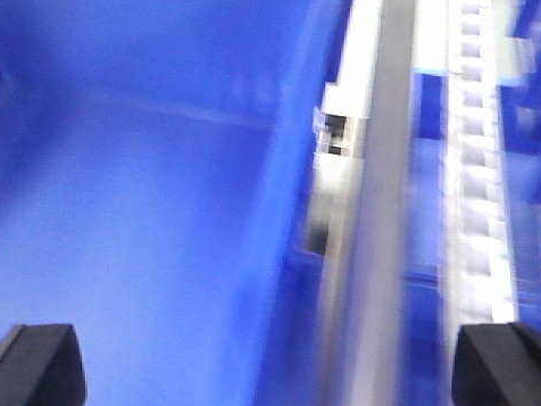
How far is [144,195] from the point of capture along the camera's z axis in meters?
0.454

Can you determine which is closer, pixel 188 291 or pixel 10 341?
pixel 10 341

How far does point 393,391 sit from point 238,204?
190 millimetres

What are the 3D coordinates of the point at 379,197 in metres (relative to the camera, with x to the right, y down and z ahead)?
(0.081, -0.004, 0.422)

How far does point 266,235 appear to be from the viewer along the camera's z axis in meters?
0.237

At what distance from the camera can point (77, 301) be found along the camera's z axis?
0.395 meters

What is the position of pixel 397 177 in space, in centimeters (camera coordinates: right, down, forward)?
(9.7, -1.9, 43.6)

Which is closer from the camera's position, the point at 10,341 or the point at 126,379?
the point at 10,341

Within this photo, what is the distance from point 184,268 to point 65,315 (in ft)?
0.289

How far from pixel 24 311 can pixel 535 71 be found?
0.469 meters

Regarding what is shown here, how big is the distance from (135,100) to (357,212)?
229 mm

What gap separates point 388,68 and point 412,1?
12.9 centimetres

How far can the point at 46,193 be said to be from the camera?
453mm

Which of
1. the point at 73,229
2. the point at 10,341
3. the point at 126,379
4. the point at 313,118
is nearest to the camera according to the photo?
the point at 10,341

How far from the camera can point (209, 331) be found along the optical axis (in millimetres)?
385

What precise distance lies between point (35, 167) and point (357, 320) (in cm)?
29.3

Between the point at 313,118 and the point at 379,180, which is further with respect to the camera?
the point at 379,180

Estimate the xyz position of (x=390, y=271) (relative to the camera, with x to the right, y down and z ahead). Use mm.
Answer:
(82, 47, 385)

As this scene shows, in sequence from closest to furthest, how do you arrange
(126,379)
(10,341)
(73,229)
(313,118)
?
(10,341)
(313,118)
(126,379)
(73,229)

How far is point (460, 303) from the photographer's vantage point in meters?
0.389

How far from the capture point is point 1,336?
0.379 meters

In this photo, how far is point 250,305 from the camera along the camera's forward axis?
0.221 meters

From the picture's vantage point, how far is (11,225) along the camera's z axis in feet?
1.420
